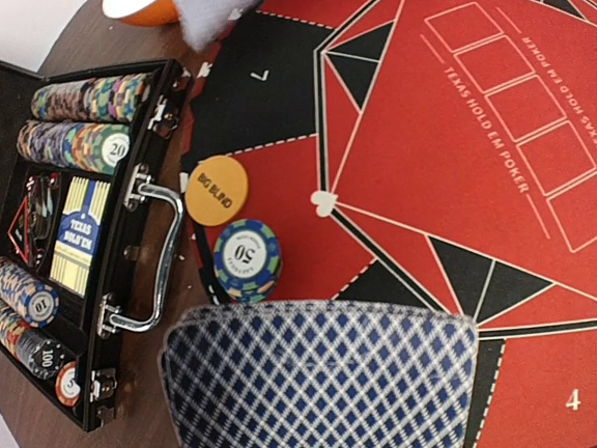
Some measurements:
How far is the spot at column 76, row 429 from me, looking through this camera?
Answer: 0.249 metres
How far is the spot at column 152, row 90 from where the picture was taken?
Answer: 0.231 metres
Estimate the distance that separates the spot at column 133, row 305 and the boxed deck seen at column 78, row 234.
Answer: 0.074 metres
Is the spot at column 425, row 140 located more distant from the camera compared to the spot at column 133, row 305? Answer yes or no.
Answer: no
